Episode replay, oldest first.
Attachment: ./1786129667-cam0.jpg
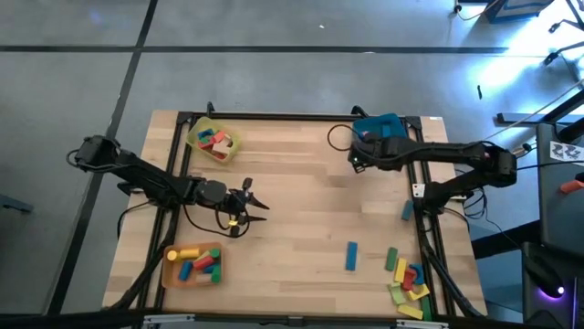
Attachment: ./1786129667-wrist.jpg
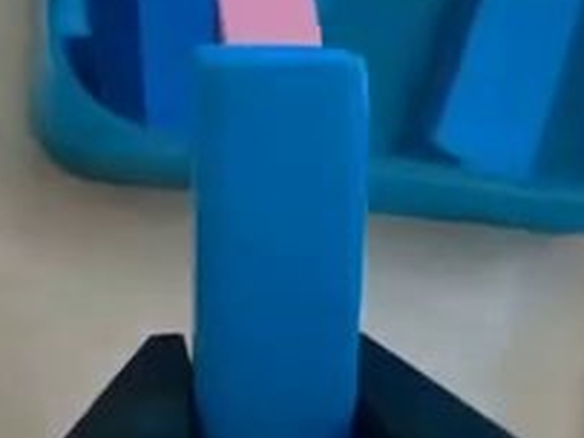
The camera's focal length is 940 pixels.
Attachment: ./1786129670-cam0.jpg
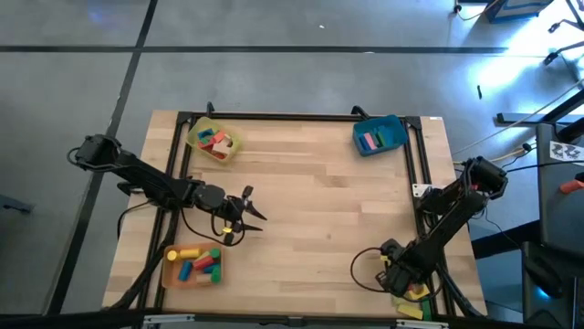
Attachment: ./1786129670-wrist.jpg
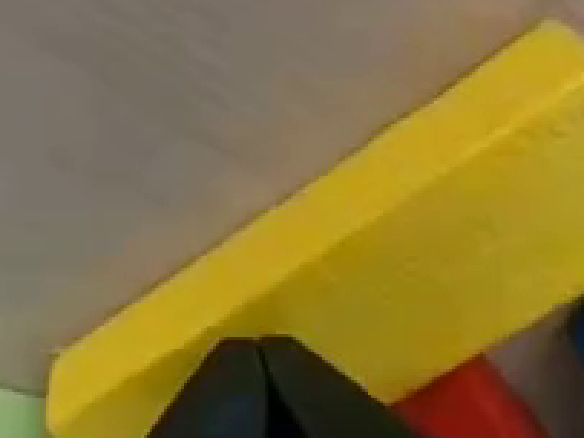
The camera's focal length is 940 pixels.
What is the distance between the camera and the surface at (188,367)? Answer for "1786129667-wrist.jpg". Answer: 9.2 cm
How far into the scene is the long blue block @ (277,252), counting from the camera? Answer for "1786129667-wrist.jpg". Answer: 8.4 cm
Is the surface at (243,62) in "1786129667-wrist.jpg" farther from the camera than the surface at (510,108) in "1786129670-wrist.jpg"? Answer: no
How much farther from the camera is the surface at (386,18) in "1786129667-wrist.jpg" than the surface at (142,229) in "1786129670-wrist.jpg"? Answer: 14.1 cm
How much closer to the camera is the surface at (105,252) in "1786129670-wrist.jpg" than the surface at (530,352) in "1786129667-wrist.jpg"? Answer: 14.4 cm
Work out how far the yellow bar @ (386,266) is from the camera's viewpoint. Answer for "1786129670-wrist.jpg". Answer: 10.6 cm
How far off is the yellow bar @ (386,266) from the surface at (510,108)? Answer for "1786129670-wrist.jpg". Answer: 2.1 cm
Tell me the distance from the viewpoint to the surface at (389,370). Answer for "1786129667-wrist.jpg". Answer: 9.5 cm
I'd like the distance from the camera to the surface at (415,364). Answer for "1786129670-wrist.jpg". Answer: 11.3 cm
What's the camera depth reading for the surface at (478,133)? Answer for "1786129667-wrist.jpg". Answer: 25.1 cm
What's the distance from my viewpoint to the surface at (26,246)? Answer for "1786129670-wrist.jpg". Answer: 11.4 cm
